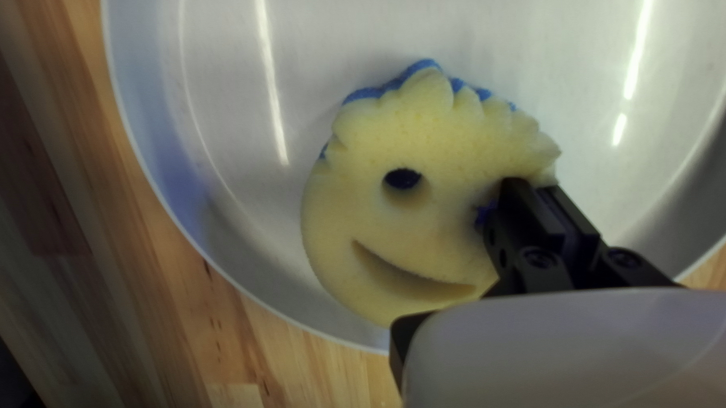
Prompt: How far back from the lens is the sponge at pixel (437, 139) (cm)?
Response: Around 14.4 cm.

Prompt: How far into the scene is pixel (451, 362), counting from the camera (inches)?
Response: Approximately 2.7 in.

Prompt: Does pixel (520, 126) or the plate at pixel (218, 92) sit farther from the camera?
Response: The plate at pixel (218, 92).

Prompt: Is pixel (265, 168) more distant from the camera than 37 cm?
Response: no

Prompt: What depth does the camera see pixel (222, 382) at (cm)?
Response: Close to 26.4 cm.

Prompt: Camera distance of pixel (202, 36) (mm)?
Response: About 165 mm from the camera.

